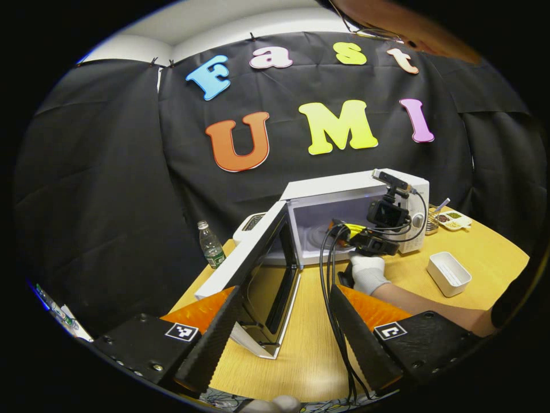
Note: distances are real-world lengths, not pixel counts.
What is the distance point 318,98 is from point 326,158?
1.111 feet

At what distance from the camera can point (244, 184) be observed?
0.821 m

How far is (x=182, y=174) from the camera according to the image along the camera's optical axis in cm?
78.2

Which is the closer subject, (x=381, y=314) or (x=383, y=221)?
(x=381, y=314)

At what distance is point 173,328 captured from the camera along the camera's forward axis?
6.7 centimetres

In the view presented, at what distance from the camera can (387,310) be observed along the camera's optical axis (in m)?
0.085

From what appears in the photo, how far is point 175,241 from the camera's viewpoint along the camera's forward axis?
77.0 centimetres

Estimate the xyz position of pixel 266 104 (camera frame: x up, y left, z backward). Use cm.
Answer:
(54.2, 4.9, -73.4)

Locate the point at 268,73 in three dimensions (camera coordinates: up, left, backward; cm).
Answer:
(74.8, 4.8, -68.4)

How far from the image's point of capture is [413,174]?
0.715 m

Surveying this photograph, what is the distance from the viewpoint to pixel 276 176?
31.94 inches

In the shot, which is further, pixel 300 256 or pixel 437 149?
pixel 437 149

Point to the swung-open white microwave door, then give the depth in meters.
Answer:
(248,261), 0.208 meters

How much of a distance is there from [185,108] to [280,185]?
0.675 metres

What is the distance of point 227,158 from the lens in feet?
2.611

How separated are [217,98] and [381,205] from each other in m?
0.896

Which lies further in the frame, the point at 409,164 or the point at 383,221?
the point at 409,164

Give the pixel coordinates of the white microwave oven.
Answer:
(357, 215)

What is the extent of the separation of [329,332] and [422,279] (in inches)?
10.82

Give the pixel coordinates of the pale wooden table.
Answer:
[314, 350]
